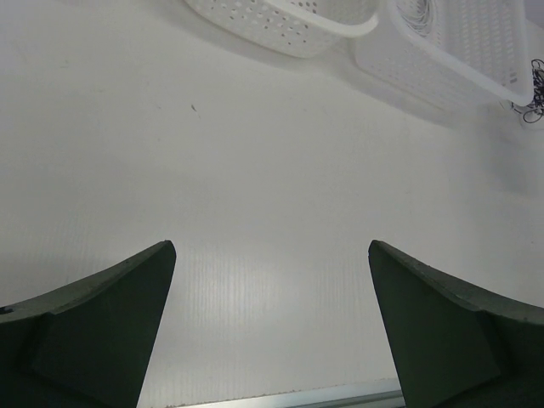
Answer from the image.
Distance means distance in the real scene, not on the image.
the point at (174,167)–the point at (99,150) distance	66 millimeters
depth of the point at (521,308)	73 millimeters
estimated depth of the point at (104,42)	315 millimeters
the point at (174,167) depth from viewpoint	317 millimeters
nearer the camera, the point at (429,348) or the point at (99,150)	the point at (429,348)
camera range to the point at (457,215)	477 millimeters
depth at the point at (250,163)	352 millimeters
